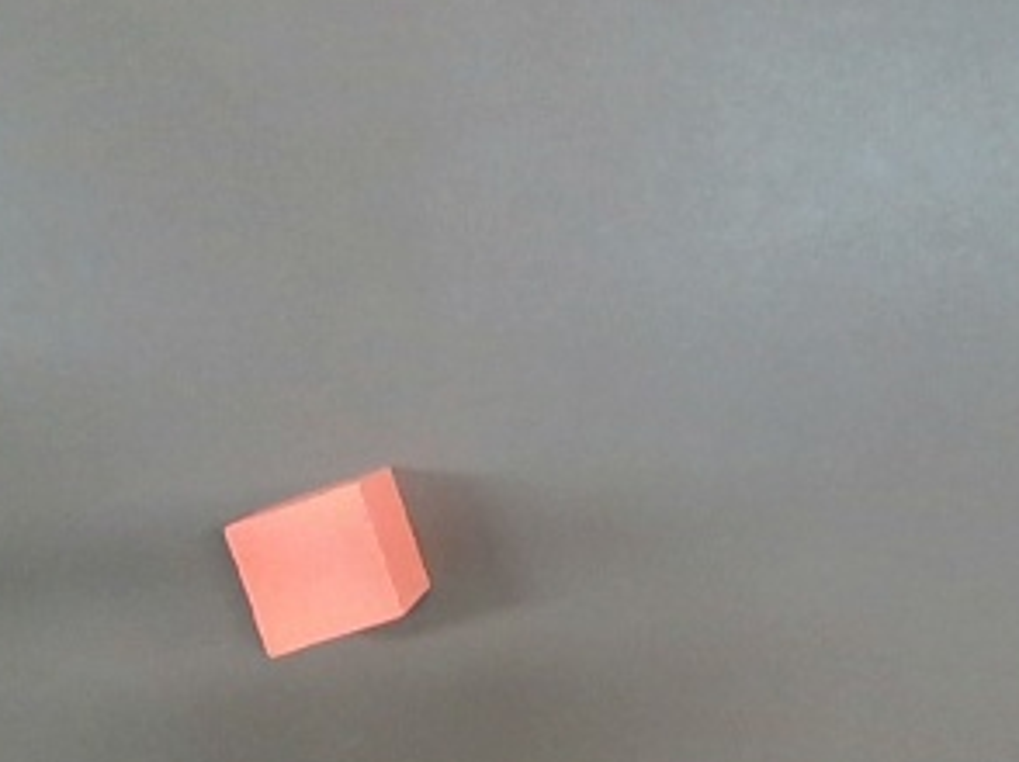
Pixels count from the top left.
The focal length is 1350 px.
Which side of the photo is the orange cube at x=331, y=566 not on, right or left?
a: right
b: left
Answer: a
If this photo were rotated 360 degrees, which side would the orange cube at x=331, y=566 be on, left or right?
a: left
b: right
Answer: a
